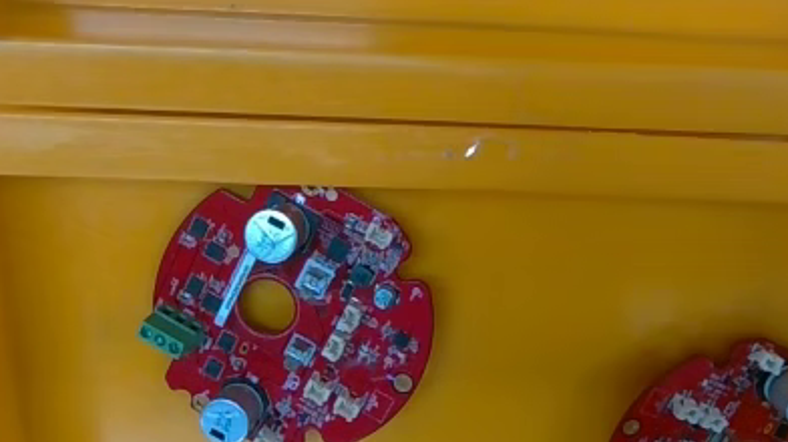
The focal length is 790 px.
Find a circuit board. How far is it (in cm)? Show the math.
Position in the image: (352, 344)
Endpoints: (173, 236), (413, 390)
Size in pixels = √((413 - 173)² + (390 - 236)²) = 285 px
Real size ≈ 9.1 cm
Distance from the camera = focal length · real size / size in pixels = 790 · 9.1 / 285 = 25.2 cm
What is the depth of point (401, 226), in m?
0.253
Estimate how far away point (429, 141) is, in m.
0.183
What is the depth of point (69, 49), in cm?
17.3
